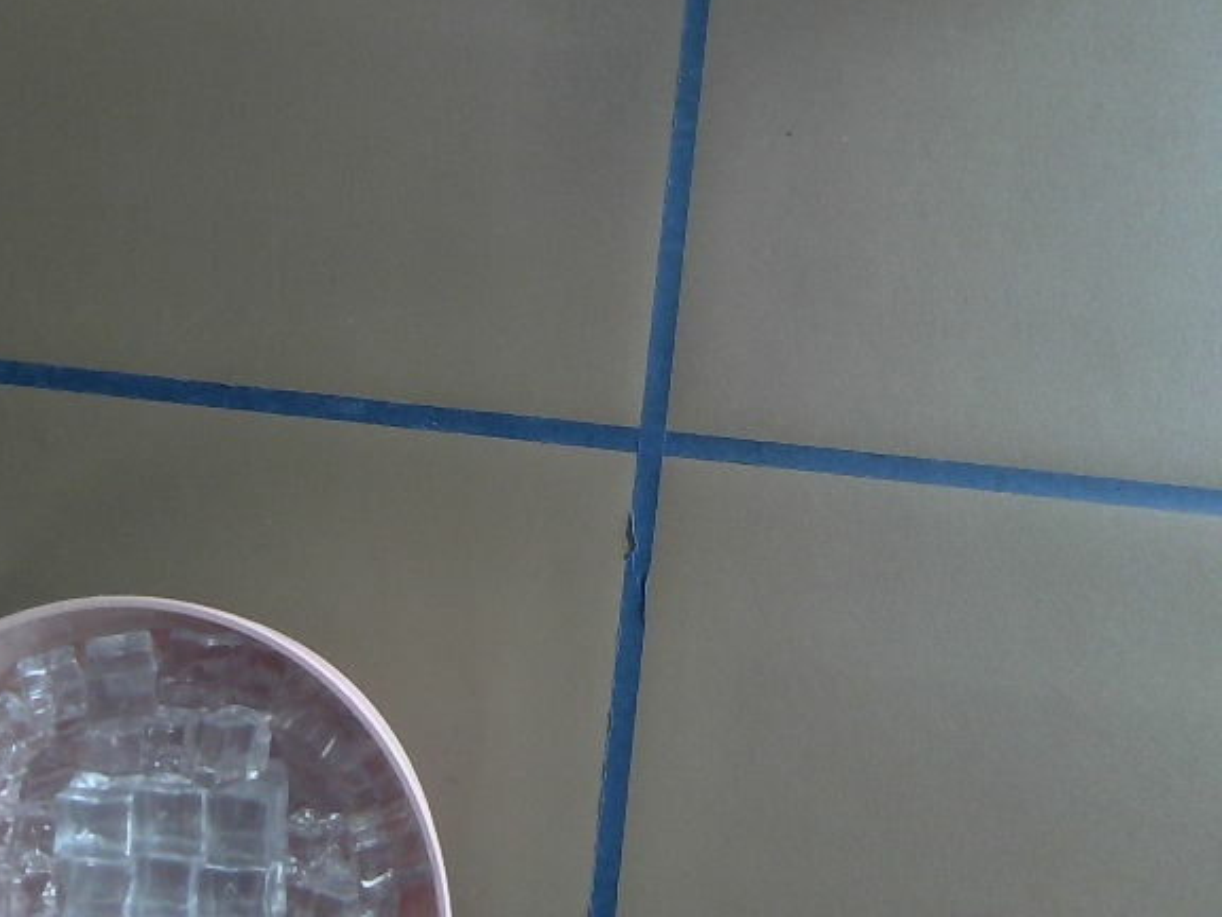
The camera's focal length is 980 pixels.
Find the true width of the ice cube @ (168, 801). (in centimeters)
I'd say 2.3 cm.
